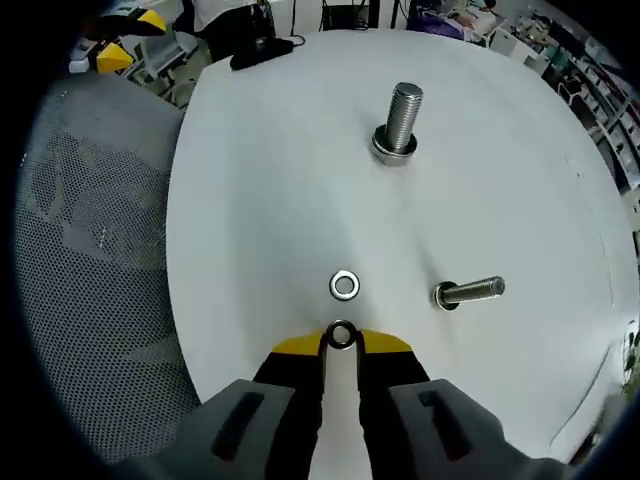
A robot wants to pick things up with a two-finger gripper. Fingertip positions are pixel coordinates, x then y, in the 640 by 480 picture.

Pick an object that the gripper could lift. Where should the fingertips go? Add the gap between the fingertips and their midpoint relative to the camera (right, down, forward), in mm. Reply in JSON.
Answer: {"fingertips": [[364, 114], [435, 130]], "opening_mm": 52, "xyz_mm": [47, -84, 128]}

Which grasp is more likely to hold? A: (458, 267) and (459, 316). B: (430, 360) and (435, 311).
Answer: A

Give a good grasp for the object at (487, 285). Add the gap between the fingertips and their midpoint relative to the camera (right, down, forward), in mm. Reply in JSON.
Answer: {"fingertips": [[450, 259], [478, 323]], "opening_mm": 42, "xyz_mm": [72, 29, 98]}

